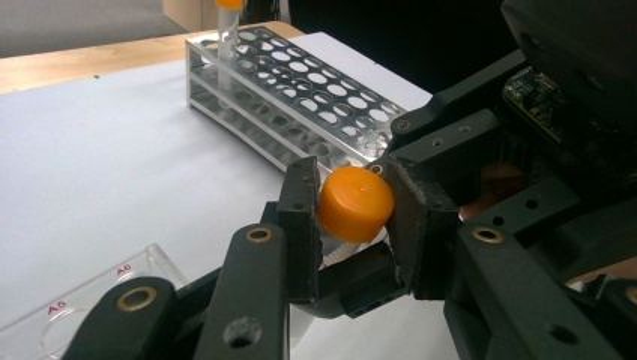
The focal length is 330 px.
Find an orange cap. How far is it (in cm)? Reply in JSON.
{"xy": [356, 203], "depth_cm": 9.5}
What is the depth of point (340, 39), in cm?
131.5
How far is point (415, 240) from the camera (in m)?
0.078
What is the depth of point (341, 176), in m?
0.102
